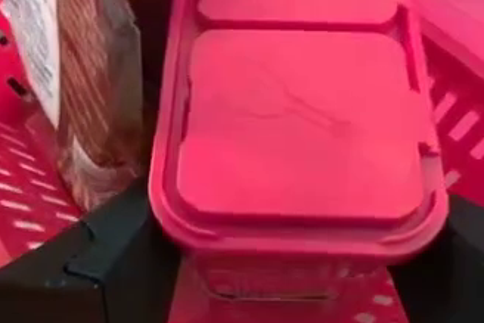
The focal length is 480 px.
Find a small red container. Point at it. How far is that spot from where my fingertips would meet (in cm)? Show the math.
Where the fingertips would meet: at (281, 182), depth ≈ 11.0 cm
Small red container: at (297, 189), depth ≈ 7.4 cm
Ahead = object depth - fingertip depth = 7.4 - 11.0 = -3.6 cm
Right of the fingertips ≈ -0.1 cm
Down from the fingertips ≈ -0.5 cm
Total distance = √(ahead² + right² + down²) = √((-3.6)² + (-0.1)² + (-0.5)²) = 3.6 cm
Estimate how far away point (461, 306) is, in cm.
7.2
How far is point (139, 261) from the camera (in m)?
0.072
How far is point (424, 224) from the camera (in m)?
0.073
